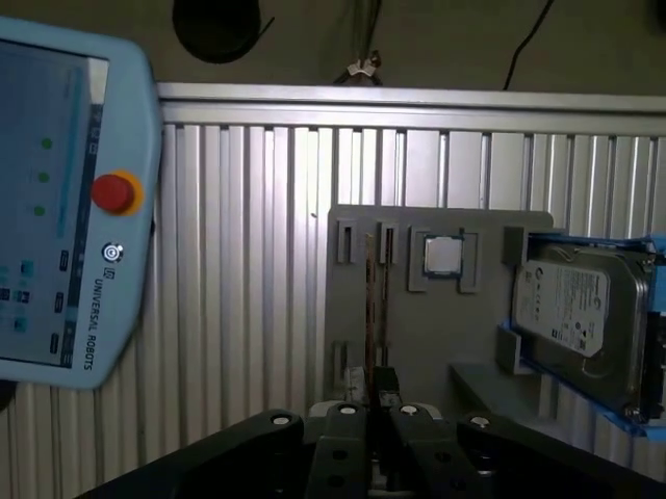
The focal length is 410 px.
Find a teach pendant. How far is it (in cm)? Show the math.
Location: (62, 208)
Opposite edges: (81, 31), (81, 389)
Size in pixels = 389 - 31 = 358 px
Physical size ≈ 29.4 cm
Distance from the camera = focal length · physical size / size in pixels = 410 · 29.4 / 358 = 33.7 cm
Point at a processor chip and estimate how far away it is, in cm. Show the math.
Location: (442, 254)
Opposite edges: (442, 276), (443, 236)
Size in pixels = √((443 - 442)² + (276 - 236)²) = 40 px
Physical size ≈ 3.5 cm
Distance from the camera = focal length · physical size / size in pixels = 410 · 3.5 / 40 = 35.9 cm
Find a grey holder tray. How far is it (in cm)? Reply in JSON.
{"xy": [416, 343], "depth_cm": 37.9}
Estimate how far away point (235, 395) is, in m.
0.383
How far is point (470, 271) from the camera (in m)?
0.366
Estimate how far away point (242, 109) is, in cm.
36.5
